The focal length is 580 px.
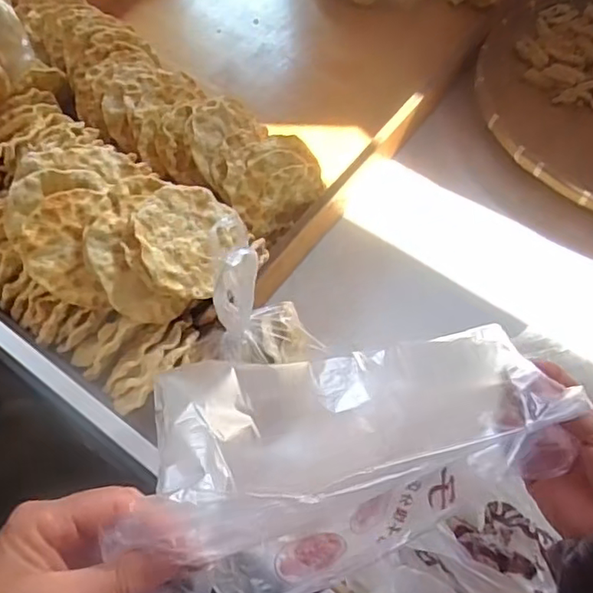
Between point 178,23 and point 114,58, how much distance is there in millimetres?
277

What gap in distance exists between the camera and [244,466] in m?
0.451

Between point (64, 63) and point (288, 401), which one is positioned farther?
point (64, 63)

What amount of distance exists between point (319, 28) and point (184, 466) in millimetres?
914

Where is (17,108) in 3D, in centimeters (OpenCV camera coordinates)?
(-37.6, -25.4, 78.5)

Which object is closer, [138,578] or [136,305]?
[138,578]

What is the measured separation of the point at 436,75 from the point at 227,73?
0.346 m

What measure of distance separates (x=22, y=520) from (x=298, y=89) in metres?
0.861

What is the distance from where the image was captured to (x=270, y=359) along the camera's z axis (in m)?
0.605

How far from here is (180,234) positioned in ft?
2.065

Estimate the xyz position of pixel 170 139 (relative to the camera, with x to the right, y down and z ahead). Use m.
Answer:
(-0.171, -0.214, 0.791)

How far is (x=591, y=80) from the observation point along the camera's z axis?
3.133ft

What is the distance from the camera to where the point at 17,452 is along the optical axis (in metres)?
1.489

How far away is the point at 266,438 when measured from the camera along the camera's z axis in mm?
465

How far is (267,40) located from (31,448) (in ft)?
3.807

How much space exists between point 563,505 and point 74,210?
0.520 metres

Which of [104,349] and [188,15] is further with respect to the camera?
[188,15]

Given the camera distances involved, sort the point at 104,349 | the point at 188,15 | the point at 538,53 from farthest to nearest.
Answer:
the point at 188,15
the point at 538,53
the point at 104,349

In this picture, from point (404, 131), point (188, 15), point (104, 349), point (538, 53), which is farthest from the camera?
point (188, 15)

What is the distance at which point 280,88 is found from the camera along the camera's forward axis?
1003 millimetres

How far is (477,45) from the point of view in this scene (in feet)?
3.154

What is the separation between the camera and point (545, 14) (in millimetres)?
1032

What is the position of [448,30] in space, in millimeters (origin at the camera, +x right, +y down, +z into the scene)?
(259, -454, 993)
